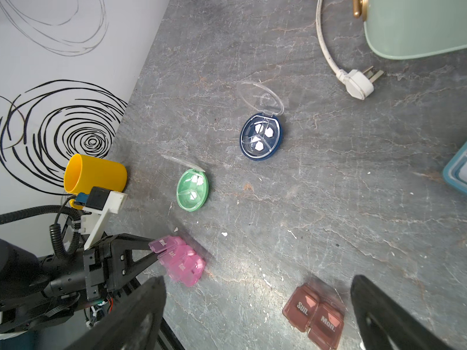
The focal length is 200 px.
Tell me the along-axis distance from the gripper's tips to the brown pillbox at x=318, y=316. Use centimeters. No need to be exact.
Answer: 6 centimetres.
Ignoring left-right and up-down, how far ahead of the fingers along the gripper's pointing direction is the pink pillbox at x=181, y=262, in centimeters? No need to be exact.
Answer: 17 centimetres.
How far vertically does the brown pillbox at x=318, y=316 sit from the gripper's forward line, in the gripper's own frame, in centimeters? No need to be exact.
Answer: Down 13 centimetres.
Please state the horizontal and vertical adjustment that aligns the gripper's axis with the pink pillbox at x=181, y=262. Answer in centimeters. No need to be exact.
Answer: Left 13 centimetres; down 19 centimetres.
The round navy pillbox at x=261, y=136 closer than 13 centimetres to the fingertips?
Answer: No.
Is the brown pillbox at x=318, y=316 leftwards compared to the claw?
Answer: No.
